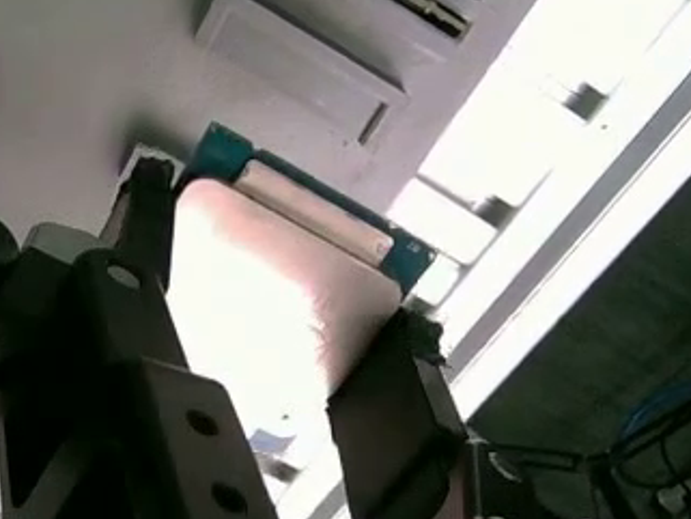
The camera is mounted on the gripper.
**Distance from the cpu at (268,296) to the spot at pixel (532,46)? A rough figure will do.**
~14 cm

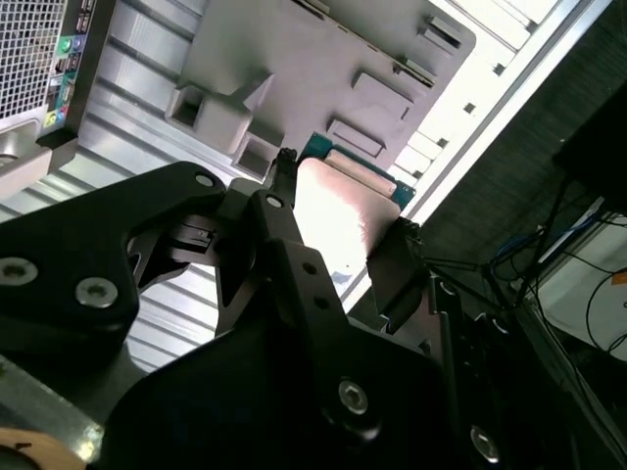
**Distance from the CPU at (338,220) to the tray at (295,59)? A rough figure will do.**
~25 cm

